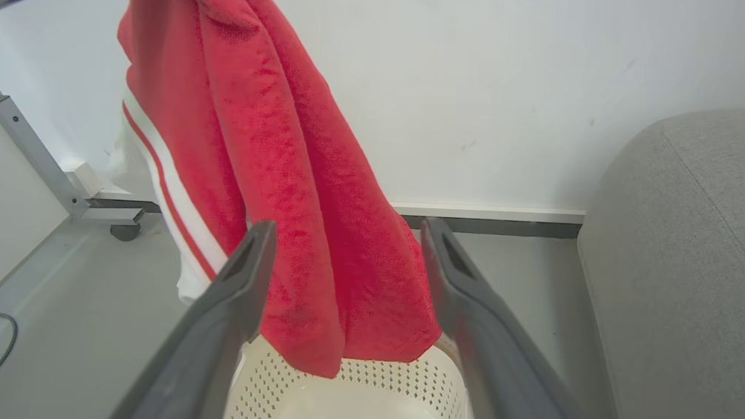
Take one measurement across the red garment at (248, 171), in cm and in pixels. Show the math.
Real span ~ 10.3 cm
Endpoints: (168, 218), (343, 118)
Span in pixels = sqrt((343 - 168)**2 + (218 - 118)**2) = 202 px
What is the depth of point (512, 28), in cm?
51.5
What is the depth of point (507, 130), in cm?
61.0
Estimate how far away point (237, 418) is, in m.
0.470
